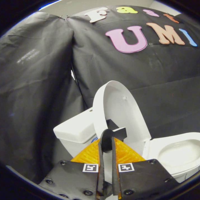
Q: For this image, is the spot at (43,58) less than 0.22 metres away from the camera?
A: Nope.
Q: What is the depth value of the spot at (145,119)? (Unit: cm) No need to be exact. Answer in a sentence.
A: The spot at (145,119) appears at a camera distance of 61 centimetres.
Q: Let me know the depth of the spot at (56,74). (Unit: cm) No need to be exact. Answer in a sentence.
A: From the lens, the spot at (56,74) is about 46 centimetres away.
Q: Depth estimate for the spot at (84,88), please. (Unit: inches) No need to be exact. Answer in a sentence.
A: The distance between the lens and the spot at (84,88) is 25 inches.
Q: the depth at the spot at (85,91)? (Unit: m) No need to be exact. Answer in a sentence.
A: The spot at (85,91) has a depth from the camera of 0.65 metres.
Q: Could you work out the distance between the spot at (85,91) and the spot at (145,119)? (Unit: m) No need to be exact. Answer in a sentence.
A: The distance separating the spot at (85,91) and the spot at (145,119) is roughly 0.51 metres.
